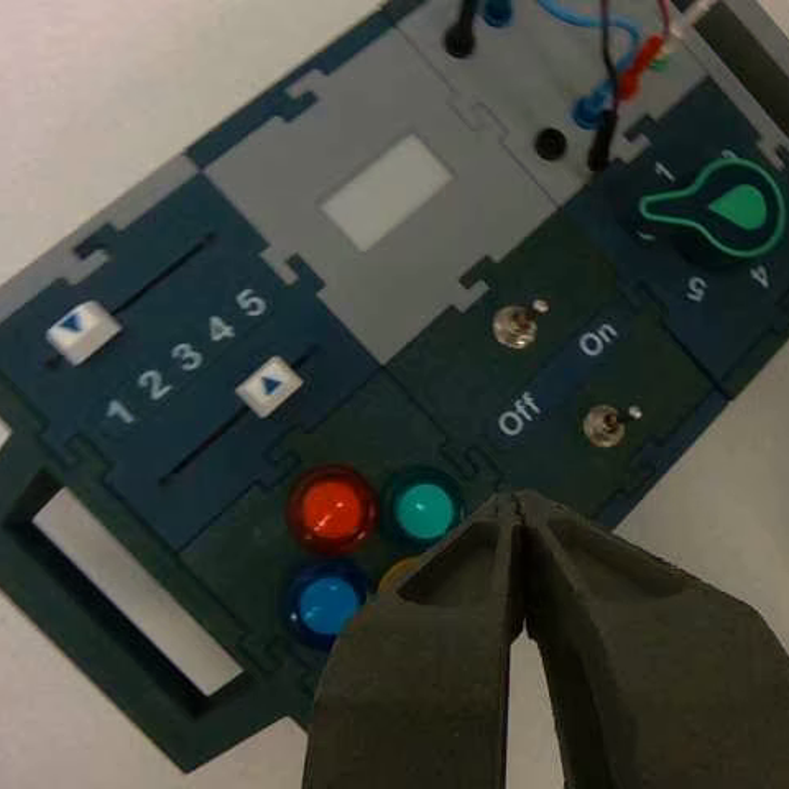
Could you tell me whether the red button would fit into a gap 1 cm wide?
No.
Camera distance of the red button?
The camera is 25.4 cm from the red button.
